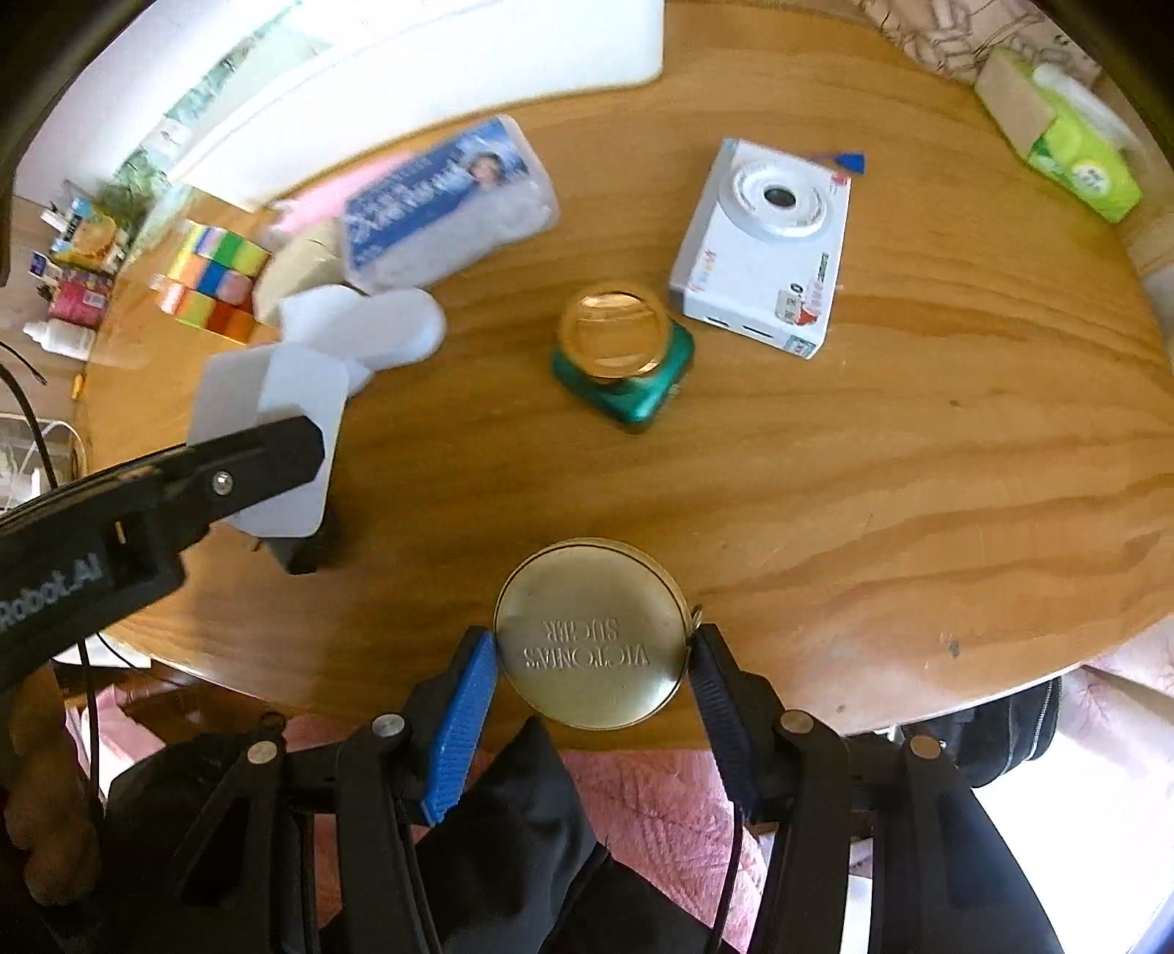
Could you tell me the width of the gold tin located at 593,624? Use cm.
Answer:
5.1 centimeters.
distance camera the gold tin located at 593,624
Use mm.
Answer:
113 millimeters.
